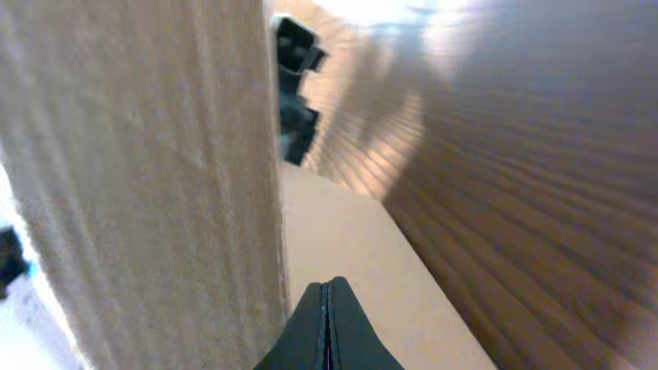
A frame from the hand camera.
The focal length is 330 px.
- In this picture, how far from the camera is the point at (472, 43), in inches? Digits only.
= 10.0
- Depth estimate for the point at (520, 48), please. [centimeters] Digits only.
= 20.8
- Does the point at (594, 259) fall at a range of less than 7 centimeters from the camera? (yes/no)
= no
